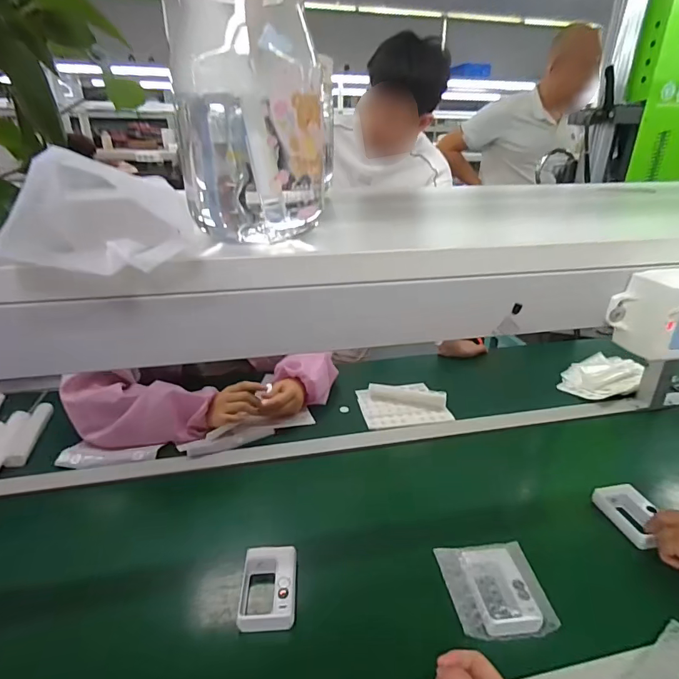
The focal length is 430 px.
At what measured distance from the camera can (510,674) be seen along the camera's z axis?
0.46 m

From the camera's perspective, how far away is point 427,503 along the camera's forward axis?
65.4 cm

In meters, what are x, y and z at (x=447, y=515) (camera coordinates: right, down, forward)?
(0.161, 0.263, 0.637)

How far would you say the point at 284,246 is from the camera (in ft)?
0.84

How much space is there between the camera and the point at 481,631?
47.8 cm

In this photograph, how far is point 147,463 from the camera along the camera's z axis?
29.83 inches

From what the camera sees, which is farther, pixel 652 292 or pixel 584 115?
pixel 584 115

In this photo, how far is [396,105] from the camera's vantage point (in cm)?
98.2

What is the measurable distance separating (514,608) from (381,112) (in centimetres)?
99.8

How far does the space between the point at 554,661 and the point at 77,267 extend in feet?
1.95

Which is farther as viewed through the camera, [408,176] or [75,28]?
[408,176]

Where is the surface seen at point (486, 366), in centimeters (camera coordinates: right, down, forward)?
(36.8, 6.7, 107.0)

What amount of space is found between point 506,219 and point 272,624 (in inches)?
23.26

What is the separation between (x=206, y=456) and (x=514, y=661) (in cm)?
54.0

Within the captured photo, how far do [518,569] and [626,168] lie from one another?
43.27 inches

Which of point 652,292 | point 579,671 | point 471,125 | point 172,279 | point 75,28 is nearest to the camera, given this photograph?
point 172,279

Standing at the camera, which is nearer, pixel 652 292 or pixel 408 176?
pixel 652 292

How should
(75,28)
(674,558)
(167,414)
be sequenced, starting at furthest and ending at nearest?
(167,414) > (674,558) > (75,28)

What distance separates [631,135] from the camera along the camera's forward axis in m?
1.10

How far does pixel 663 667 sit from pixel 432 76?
103.5 cm

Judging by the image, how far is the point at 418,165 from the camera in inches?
42.42

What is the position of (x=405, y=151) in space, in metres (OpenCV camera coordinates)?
(0.170, -0.483, 1.095)

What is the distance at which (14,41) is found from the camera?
0.33 m
